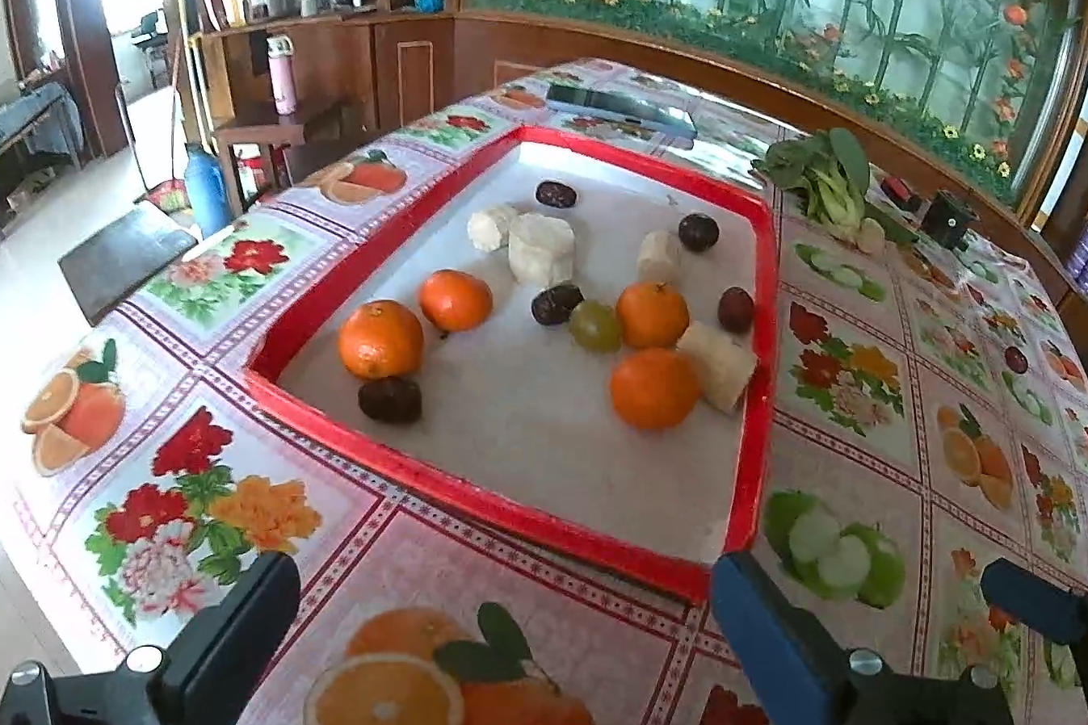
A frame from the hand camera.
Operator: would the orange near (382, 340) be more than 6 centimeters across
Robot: No.
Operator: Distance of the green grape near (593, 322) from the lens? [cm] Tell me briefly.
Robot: The green grape near (593, 322) sits 22.2 centimeters from the camera.
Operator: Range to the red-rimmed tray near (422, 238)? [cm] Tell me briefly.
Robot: The red-rimmed tray near (422, 238) has a depth from the camera of 27.7 centimeters.
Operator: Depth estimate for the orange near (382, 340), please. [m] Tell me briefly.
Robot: The orange near (382, 340) appears at a camera distance of 0.194 meters.
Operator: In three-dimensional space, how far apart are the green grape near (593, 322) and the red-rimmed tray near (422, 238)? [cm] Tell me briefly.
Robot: The distance from the green grape near (593, 322) to the red-rimmed tray near (422, 238) is 12.1 centimeters.
